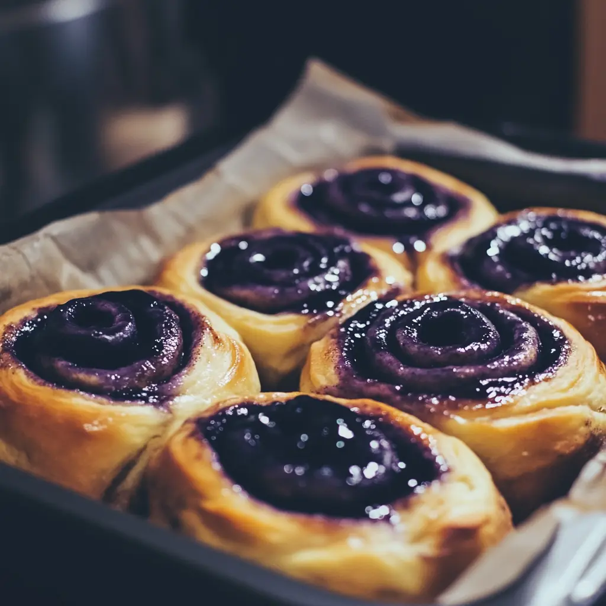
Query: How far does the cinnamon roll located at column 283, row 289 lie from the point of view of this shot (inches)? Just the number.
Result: 16.0
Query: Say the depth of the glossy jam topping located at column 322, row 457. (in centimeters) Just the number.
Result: 31.0
